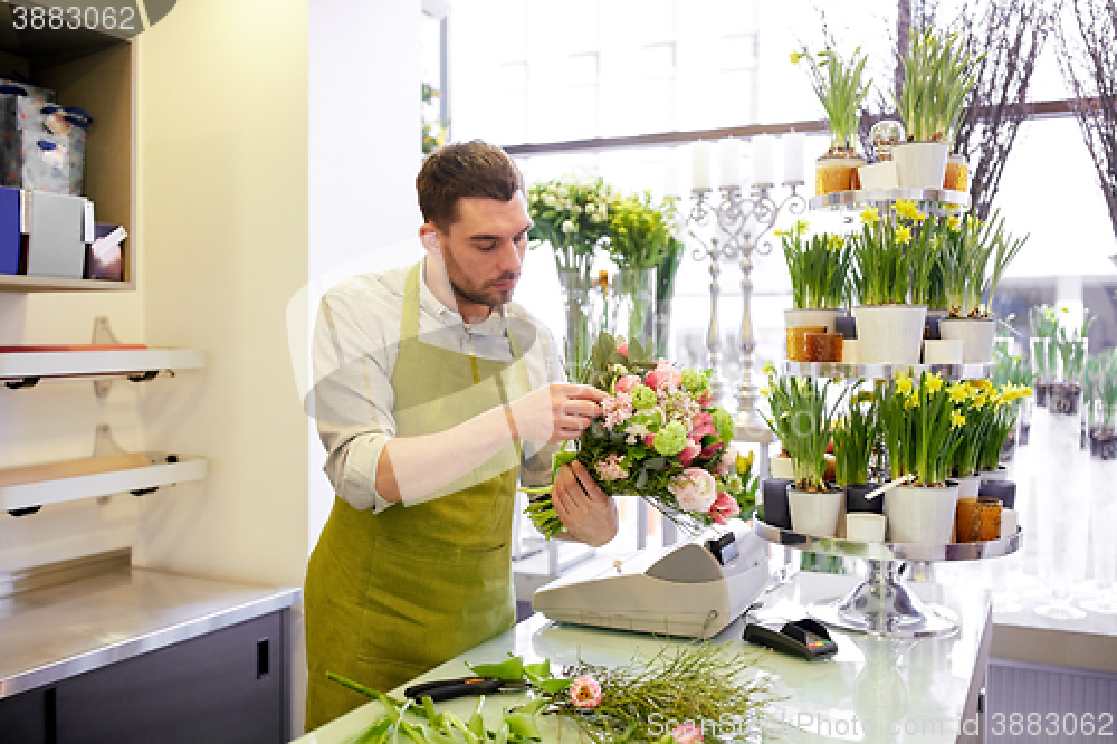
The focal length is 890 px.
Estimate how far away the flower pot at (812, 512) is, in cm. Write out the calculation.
Edges: (789, 512), (844, 512)
True size: about 10.6 cm
Apparent size = 844 - 789 = 55 px
Depth = focal length * true size / apparent size = 890 * 10.6 / 55 = 171.5 cm
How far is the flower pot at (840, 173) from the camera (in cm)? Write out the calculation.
Edges: (815, 163), (864, 163)
True size: about 10.5 cm
Apparent size = 864 - 815 = 49 px
Depth = focal length * true size / apparent size = 890 * 10.5 / 49 = 190.7 cm
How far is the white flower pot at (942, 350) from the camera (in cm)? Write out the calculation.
Edges: (923, 351), (963, 352)
True size: about 8.0 cm
Apparent size = sqrt((963 - 923)^2 + (352 - 351)^2) = 40 px
Depth = focal length * true size / apparent size = 890 * 8.0 / 40 = 178.0 cm
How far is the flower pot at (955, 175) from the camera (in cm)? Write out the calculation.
Edges: (955, 153), (955, 190)
True size: about 7.8 cm
Apparent size = 190 - 153 = 37 px
Depth = focal length * true size / apparent size = 890 * 7.8 / 37 = 187.6 cm
